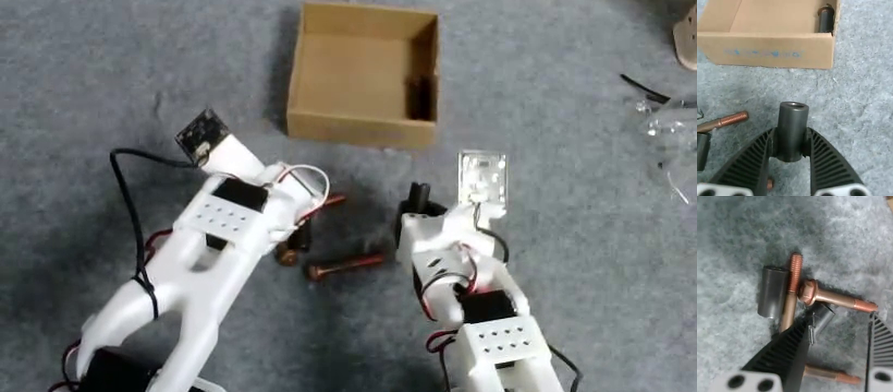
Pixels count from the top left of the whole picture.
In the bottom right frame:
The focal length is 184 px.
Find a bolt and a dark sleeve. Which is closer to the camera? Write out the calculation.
Bolt: at (837, 300), depth ≈ 14.8 cm
Dark sleeve: at (773, 291), depth ≈ 12.6 cm
Depths: 12.6 < 14.8
Closer: dark sleeve
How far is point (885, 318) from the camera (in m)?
0.176
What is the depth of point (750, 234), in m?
0.124
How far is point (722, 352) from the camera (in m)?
0.137
